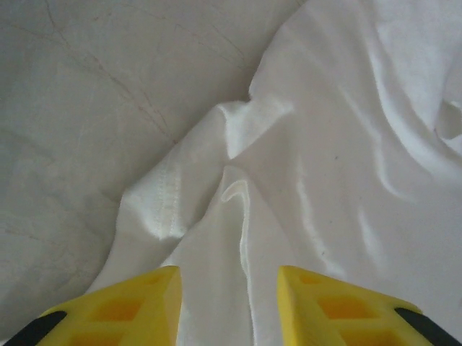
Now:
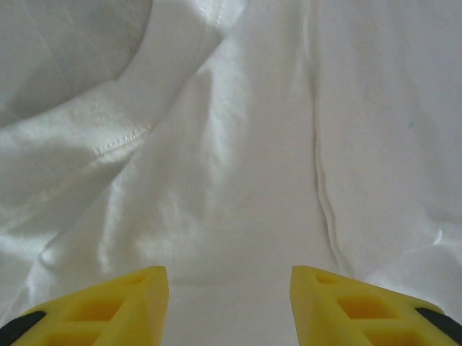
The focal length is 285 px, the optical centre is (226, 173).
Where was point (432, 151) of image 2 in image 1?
out of view
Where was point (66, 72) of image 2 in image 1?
out of view
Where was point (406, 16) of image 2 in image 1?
out of view
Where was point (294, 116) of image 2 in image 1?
out of view
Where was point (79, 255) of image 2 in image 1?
out of view
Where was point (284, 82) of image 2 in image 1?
out of view
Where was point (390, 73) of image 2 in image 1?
out of view
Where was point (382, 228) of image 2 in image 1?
out of view
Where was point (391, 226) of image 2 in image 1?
out of view
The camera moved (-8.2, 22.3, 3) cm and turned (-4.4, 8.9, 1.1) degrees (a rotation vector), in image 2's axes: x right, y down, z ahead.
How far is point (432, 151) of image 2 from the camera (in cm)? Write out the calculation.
In image 1: out of view, so can't triangulate
Estimated depth ≈ 21.1 cm
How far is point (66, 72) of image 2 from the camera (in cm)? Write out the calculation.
In image 1: out of view, so can't triangulate
Estimated depth ≈ 10.1 cm
